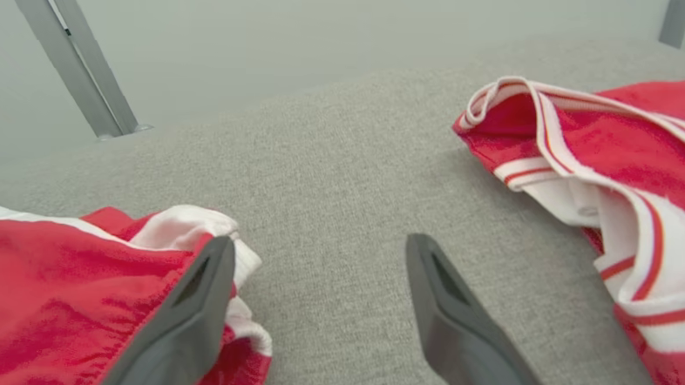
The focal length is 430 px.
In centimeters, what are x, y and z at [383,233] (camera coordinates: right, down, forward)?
(2.0, 2.0, 21.2)

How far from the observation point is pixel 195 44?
0.642 m

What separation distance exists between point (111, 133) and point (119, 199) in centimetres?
49.4

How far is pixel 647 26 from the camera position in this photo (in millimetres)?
817

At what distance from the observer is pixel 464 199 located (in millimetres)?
223

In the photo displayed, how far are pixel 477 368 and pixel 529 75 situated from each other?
1.008 feet

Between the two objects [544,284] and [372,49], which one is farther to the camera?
[372,49]

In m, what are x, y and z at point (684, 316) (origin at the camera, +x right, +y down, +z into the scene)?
(0.097, 0.035, 0.128)

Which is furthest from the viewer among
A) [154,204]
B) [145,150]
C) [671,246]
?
[145,150]

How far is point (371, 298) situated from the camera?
183mm

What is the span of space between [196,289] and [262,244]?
0.423ft

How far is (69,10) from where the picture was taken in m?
0.575

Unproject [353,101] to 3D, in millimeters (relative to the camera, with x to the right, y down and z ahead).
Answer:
(8, -71, 342)

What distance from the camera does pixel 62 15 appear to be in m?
0.577

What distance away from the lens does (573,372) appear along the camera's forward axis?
0.151 metres

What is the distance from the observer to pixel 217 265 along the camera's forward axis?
94 mm

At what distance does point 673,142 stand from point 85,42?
2.260 ft

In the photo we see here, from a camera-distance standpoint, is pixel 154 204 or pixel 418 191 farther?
pixel 154 204

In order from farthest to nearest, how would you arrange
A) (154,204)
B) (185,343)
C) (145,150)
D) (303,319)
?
(145,150) > (154,204) > (303,319) > (185,343)

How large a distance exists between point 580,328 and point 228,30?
0.619m

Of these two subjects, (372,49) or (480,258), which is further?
(372,49)

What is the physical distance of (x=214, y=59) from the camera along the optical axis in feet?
2.168

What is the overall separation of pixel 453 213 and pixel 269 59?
54.1cm
